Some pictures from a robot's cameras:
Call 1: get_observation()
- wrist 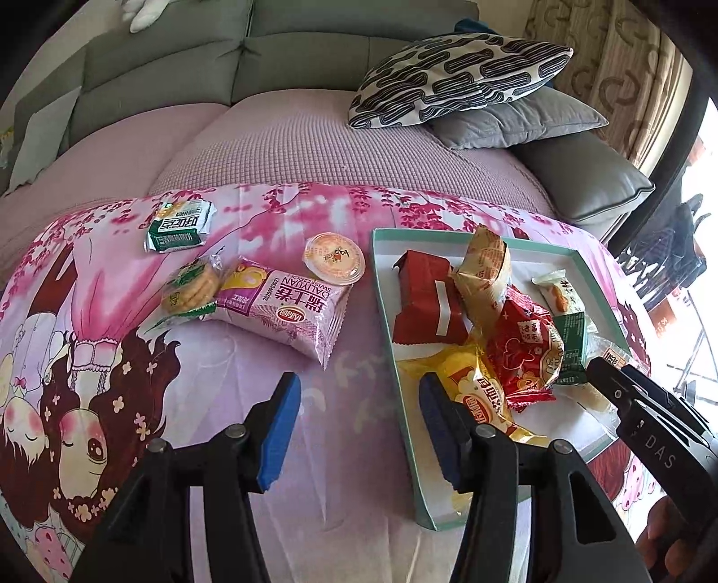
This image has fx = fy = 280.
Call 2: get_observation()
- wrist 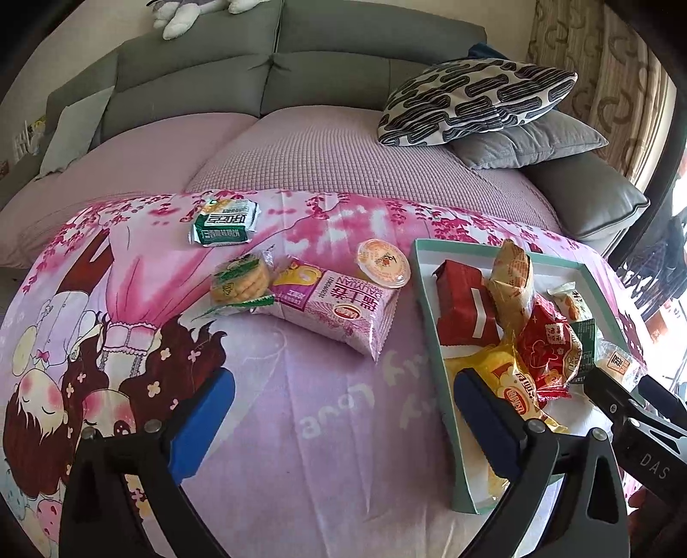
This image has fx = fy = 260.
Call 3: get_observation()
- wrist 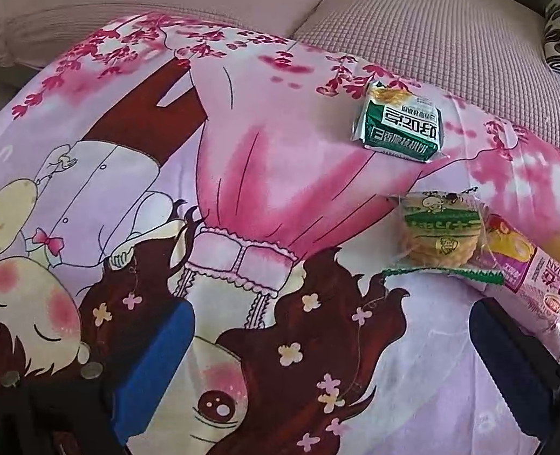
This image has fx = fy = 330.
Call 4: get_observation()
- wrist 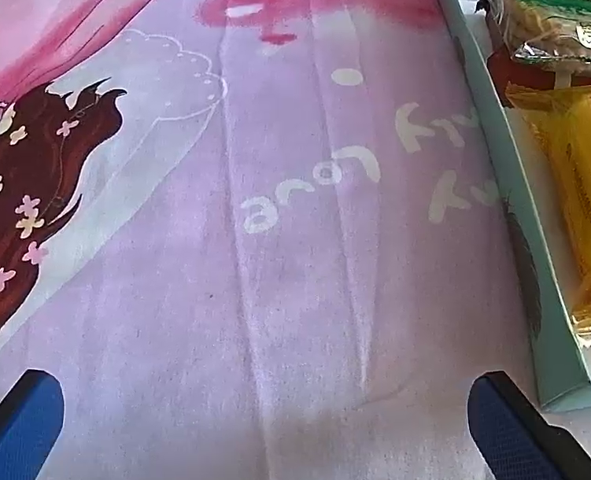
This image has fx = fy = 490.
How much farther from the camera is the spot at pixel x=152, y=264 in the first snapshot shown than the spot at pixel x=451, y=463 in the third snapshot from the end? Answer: 0.070 m
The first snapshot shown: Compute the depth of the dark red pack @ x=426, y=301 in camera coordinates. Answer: ~0.198 m
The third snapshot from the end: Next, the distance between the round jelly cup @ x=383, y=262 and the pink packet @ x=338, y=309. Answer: ~0.058 m
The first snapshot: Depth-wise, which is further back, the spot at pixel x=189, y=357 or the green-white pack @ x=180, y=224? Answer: the green-white pack @ x=180, y=224
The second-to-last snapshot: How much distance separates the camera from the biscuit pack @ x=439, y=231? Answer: ~0.165 m
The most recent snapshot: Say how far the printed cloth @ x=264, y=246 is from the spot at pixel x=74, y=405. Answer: ~0.083 m
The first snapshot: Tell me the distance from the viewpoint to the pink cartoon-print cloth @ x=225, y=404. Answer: ~0.163 m
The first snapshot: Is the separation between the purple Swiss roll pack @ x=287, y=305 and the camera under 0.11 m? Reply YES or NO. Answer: NO
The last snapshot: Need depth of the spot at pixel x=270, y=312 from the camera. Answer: ~0.152 m
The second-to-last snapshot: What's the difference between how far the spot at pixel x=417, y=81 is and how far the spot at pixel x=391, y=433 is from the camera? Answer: ~0.143 m
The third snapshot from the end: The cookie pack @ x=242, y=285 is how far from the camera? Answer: ~0.179 m
